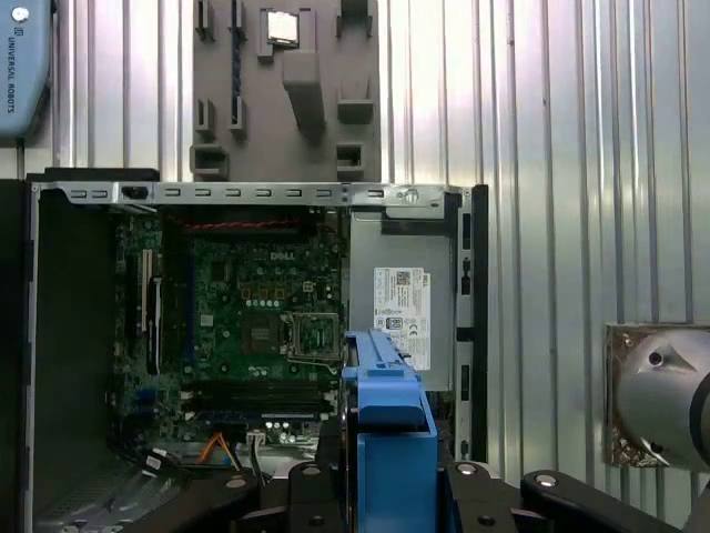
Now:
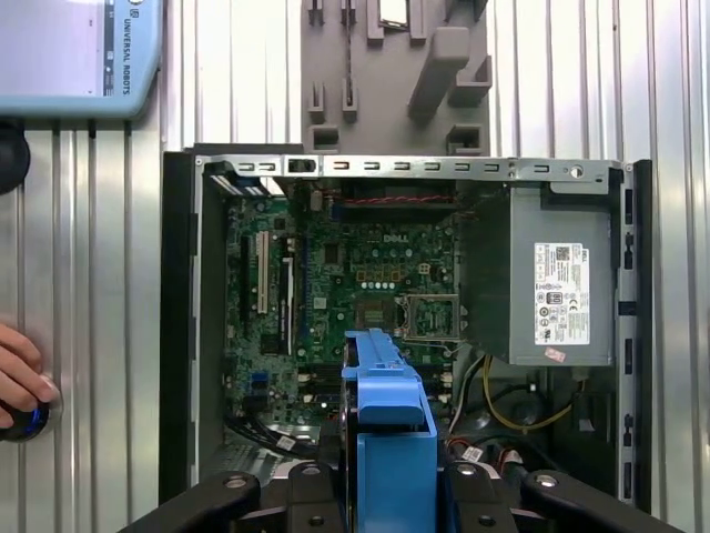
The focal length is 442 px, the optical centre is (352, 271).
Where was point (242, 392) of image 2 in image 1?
[129, 409]
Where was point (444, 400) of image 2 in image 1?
[324, 418]
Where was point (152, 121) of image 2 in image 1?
[45, 139]
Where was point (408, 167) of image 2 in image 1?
[239, 193]
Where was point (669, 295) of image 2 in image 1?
[563, 312]
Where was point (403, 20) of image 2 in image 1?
[293, 37]
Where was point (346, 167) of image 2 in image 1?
[177, 194]
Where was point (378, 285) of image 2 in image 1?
[263, 303]
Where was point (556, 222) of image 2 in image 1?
[396, 247]
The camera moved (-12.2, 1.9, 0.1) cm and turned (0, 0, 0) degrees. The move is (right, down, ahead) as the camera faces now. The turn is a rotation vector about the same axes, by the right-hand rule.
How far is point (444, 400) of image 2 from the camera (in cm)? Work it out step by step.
Same point in image 1: (324, 418)
Lens distortion: small
With the camera's turn undone = (324, 418) rotated by (0, 0, 0) degrees = (324, 418)
Disparity in x = 324 - 444 = -120 px
Pixels from centre = 324 - 352 = -28 px
Depth = (focal length * move right - pixels from centre * move ahead) / disparity = (442 * (-12.2) - (-28) * 0.1) / (-120) = (-5392.4 - (-2.8)) / (-120) = -5389.6 / (-120) = 44.9 cm
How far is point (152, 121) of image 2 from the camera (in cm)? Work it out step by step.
Same point in image 1: (45, 139)
Lens distortion: small
With the camera's turn undone = (45, 139) rotated by (0, 0, 0) degrees = (45, 139)
Disparity in x = 45 - 152 = -107 px
Pixels from centre = 45 - 352 = -307 px
Depth = (focal length * move right - pixels from centre * move ahead) / disparity = (442 * (-12.2) - (-307) * 0.1) / (-107) = (-5392.4 - (-30.7)) / (-107) = -5361.7 / (-107) = 50.1 cm
